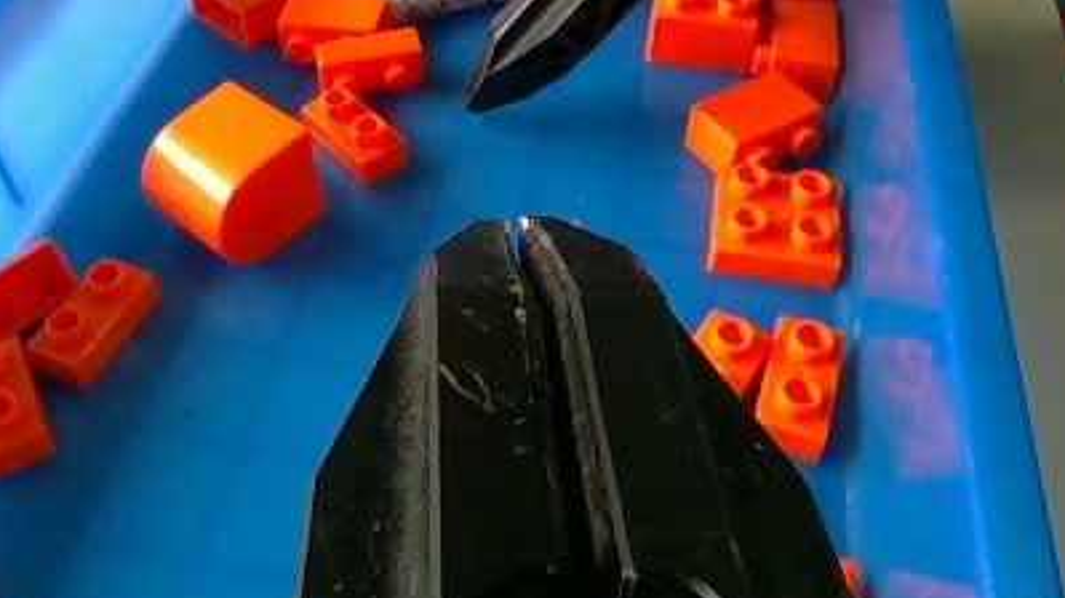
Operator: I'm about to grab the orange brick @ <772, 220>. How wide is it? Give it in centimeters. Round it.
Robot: Approximately 3 centimeters.
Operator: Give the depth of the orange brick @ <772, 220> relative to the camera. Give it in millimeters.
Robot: 255 millimeters or so.
